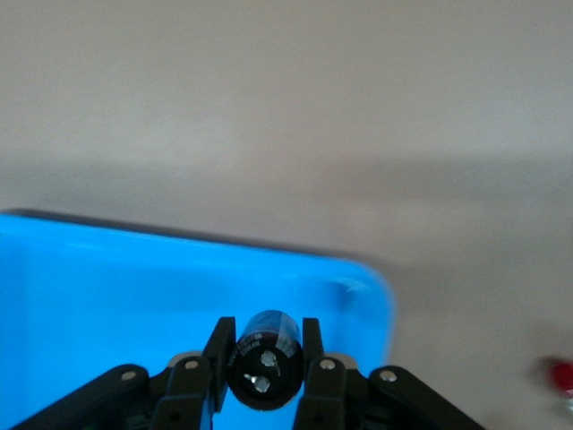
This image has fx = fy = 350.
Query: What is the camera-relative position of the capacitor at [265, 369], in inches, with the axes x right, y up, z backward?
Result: (-0.3, -2.2, -4.9)
